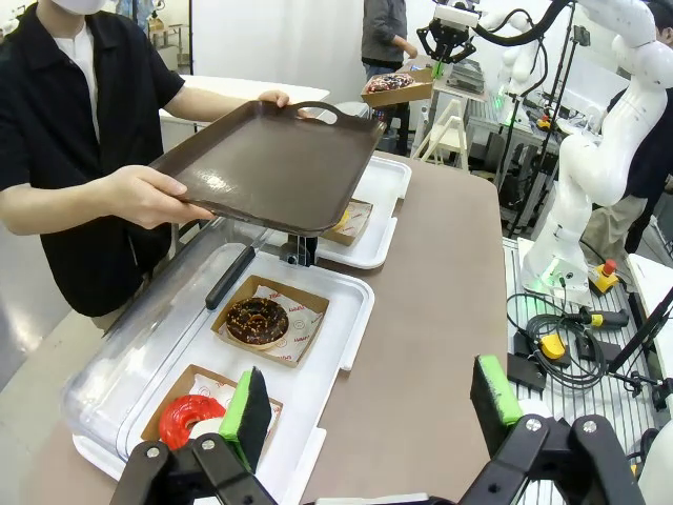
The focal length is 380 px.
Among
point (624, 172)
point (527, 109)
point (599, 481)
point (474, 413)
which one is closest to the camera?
point (599, 481)

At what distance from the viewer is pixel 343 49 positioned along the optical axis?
305.2cm

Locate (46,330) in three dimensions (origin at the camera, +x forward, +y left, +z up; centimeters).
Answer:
(145.9, 140.7, -35.6)

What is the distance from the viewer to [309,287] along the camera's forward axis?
63.8 cm

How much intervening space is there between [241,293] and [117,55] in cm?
46.5

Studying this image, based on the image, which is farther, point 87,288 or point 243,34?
point 243,34

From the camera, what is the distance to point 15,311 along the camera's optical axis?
1.49m

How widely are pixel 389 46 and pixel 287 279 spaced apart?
2.11m

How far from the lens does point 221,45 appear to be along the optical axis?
2.39m

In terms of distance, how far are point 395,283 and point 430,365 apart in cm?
18.1

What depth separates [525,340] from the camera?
2.562 feet

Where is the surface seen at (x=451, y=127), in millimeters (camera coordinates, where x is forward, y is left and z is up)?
(1824, -598, 668)

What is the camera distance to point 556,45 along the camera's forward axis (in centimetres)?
221.5

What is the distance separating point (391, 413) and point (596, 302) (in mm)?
793

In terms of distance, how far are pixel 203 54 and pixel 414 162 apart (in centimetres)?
209.8

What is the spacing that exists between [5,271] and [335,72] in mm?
3039

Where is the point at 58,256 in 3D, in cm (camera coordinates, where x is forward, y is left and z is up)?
(58.0, 51.7, 0.3)

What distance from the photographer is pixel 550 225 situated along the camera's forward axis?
2.930ft

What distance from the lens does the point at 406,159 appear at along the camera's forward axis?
1091 mm

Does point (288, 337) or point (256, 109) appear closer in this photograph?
point (288, 337)

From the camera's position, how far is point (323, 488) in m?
0.41

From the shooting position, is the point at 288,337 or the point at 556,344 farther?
the point at 556,344

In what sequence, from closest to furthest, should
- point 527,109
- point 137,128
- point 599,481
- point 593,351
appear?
point 599,481, point 137,128, point 593,351, point 527,109
